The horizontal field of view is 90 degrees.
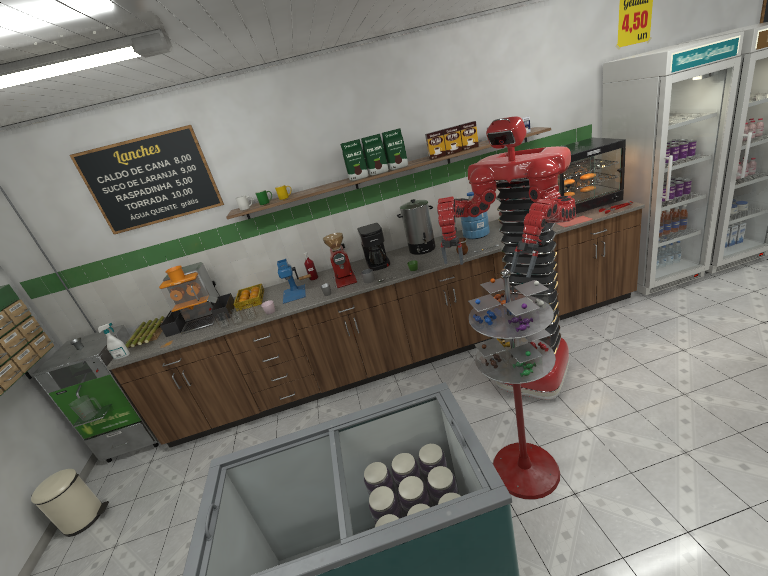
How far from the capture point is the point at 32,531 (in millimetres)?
2499

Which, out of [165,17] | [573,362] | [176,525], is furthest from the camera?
[573,362]

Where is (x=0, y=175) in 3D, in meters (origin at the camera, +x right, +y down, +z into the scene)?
(-2.622, -0.769, 2.645)

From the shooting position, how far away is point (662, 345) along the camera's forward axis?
291.6 centimetres

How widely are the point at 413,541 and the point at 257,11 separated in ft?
6.468

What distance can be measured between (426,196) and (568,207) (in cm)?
158.1

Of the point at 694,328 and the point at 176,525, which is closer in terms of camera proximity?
the point at 176,525

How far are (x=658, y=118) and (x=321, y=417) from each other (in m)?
3.383

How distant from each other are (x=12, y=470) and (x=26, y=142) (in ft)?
7.074

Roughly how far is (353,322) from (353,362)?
36.3 cm

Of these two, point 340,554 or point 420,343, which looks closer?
point 340,554

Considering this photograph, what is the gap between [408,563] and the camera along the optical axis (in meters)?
1.272

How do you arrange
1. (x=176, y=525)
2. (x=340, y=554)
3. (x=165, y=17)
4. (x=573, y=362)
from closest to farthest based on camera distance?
(x=340, y=554)
(x=165, y=17)
(x=176, y=525)
(x=573, y=362)

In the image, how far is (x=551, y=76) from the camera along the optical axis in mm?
3146

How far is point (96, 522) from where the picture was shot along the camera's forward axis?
264.8cm

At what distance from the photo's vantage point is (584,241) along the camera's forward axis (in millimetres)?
3120

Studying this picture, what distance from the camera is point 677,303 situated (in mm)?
3314

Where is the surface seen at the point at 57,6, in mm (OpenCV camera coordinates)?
(-851, -734, 1009)

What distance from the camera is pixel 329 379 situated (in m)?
3.130

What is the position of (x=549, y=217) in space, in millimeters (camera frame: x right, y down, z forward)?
(734, -313, 1717)

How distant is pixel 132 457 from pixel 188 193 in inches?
85.88

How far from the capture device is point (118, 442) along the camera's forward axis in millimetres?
3070

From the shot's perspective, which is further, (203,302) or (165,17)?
(203,302)
